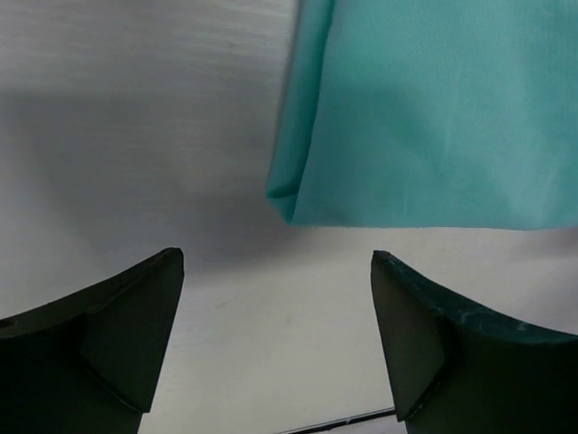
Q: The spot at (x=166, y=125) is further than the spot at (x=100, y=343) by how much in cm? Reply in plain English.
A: The spot at (x=166, y=125) sits 4.3 centimetres further back.
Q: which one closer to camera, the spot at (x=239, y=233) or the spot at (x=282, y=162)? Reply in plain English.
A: That's the spot at (x=282, y=162).
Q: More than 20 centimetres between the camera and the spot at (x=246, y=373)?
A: Yes
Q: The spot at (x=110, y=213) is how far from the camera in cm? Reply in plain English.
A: Its depth is about 14.8 centimetres.
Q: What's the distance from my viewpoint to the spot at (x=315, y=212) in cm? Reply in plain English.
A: Estimated at 15.2 centimetres.
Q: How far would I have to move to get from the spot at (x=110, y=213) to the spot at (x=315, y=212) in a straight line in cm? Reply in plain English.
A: My estimate is 8.0 centimetres.
